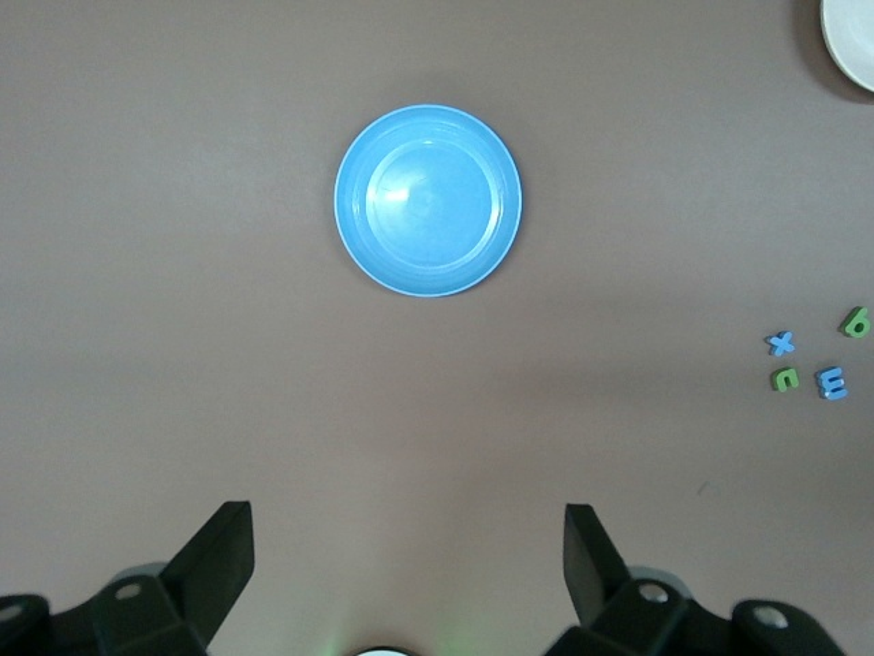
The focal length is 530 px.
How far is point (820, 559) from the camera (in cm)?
66.1
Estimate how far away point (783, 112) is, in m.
0.561
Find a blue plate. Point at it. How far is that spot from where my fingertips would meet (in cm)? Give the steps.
Where the fingertips would meet: pixel (408, 534), depth: about 16.4 cm
Blue plate: pixel (429, 190), depth: about 57.7 cm
Forward = object depth - fingertip depth = 57.7 - 16.4 = 41.3 cm
Right of the fingertips: about -0.3 cm
Down from the fingertips: about -21.8 cm
Straight-line distance = sqrt(forward^2 + right^2 + down^2) = sqrt(41.3^2 + (-0.3)^2 + (-21.8)^2) = 46.7 cm
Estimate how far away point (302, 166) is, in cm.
58.1
